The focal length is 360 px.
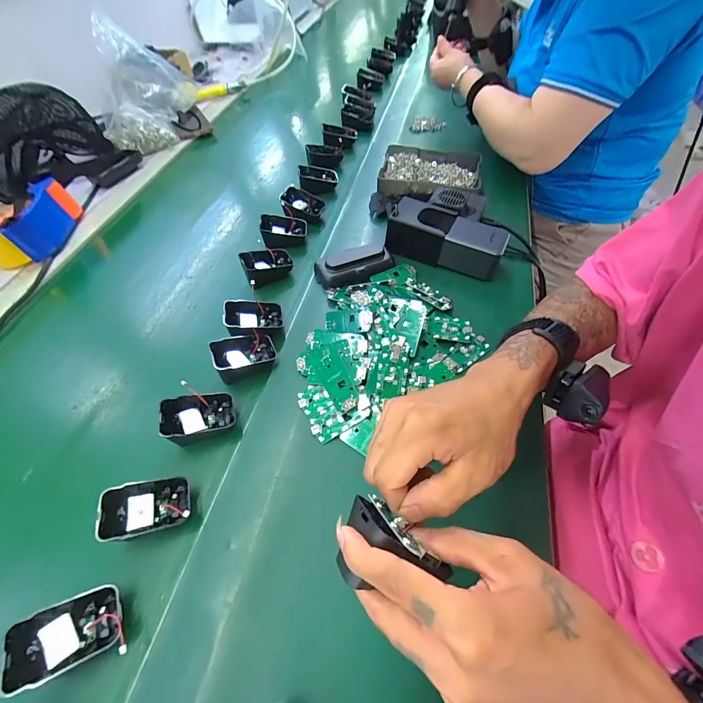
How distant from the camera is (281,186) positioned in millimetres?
789

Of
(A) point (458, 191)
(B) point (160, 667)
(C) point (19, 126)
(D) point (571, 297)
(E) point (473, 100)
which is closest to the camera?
(B) point (160, 667)

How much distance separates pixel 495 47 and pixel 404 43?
1.811 feet

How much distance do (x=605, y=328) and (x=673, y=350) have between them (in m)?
0.055

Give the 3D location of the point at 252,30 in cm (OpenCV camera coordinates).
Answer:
(-32.8, -106.5, 118.4)

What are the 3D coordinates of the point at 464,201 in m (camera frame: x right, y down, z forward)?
(0.163, -0.217, 0.515)

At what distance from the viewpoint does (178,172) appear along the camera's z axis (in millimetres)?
782

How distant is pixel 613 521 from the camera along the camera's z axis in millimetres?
345

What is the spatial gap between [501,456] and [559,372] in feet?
0.399

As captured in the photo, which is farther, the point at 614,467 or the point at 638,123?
the point at 638,123

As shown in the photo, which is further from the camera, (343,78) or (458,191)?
(343,78)

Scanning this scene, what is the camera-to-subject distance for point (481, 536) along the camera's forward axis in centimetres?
20.5

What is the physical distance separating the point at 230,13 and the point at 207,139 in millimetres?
717

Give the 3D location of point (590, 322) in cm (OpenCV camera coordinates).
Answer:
(21.6, -2.7, 32.3)

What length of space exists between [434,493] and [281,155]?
0.764 m

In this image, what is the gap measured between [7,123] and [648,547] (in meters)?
1.146

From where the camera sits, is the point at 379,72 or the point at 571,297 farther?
the point at 379,72

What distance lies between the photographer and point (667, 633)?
0.912ft

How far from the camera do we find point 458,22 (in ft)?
2.246

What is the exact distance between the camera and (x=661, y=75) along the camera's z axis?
531 mm

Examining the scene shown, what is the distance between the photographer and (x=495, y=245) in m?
0.453

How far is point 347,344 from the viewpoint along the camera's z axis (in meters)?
0.403

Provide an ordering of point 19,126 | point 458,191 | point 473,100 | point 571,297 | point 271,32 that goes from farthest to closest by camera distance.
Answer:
point 271,32, point 19,126, point 473,100, point 458,191, point 571,297
